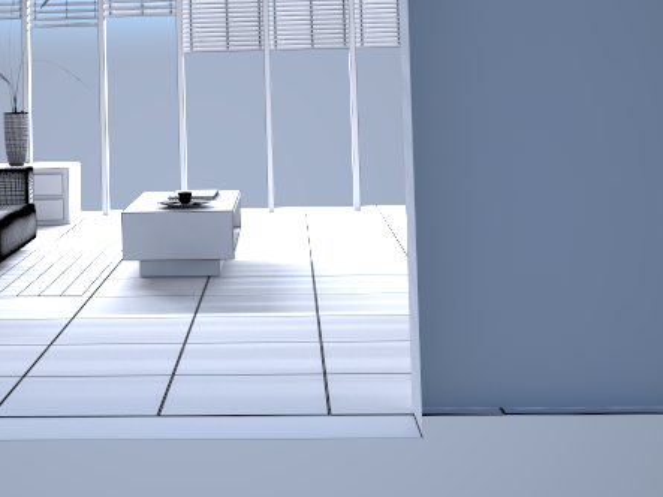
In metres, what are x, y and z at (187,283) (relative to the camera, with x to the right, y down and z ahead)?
(-0.81, 0.20, 7.59)

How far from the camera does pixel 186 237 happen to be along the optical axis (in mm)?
7713

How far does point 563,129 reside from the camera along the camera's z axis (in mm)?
4803

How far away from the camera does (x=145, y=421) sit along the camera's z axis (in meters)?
4.76

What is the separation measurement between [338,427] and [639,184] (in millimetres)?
1355

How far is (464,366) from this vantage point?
491 centimetres

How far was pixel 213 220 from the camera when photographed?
771 centimetres

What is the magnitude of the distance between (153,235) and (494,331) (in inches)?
128

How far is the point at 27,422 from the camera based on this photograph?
473cm

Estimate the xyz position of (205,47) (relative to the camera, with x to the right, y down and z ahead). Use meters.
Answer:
(-1.04, -1.66, 10.94)

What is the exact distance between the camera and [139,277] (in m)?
7.81

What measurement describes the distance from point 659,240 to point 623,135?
385 millimetres

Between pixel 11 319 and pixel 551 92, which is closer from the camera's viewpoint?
pixel 551 92

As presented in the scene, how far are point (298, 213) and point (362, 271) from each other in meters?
3.08

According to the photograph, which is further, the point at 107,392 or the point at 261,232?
the point at 261,232

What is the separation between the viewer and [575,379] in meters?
4.92

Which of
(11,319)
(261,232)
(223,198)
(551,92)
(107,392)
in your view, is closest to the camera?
(551,92)

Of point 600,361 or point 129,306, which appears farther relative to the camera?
point 129,306

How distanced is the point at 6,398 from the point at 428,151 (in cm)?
183

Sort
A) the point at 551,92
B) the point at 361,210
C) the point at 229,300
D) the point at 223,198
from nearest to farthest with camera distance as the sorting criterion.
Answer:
the point at 551,92
the point at 229,300
the point at 223,198
the point at 361,210

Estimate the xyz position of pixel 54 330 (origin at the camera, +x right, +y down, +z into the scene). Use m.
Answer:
(-1.31, 0.39, 6.32)

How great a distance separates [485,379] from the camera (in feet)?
16.1

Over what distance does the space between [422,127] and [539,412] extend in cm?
105
